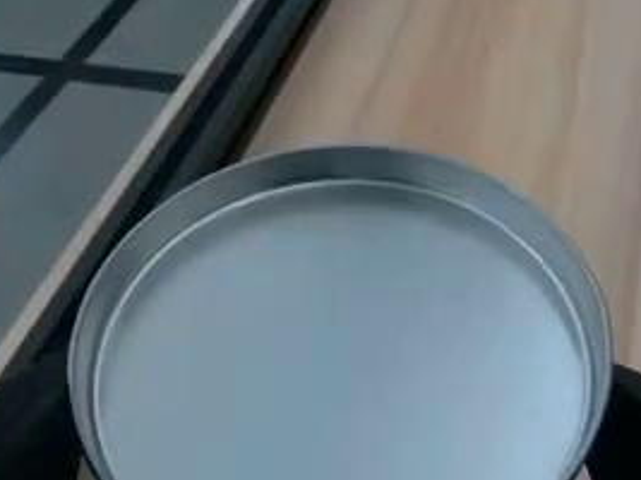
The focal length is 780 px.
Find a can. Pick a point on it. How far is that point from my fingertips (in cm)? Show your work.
Where the fingertips would meet: pixel (351, 403), depth: about 11.0 cm
Can: pixel (342, 392), depth: about 8.8 cm
Ahead = object depth - fingertip depth = 8.8 - 11.0 = -2.2 cm
Right of the fingertips: about -0.3 cm
Down from the fingertips: about -0.5 cm
Distance = sqrt(ahead^2 + right^2 + down^2) = sqrt((-2.2)^2 + (-0.3)^2 + (-0.5)^2) = 2.3 cm
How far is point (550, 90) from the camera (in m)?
0.270
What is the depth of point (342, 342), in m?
0.093
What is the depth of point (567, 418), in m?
0.083
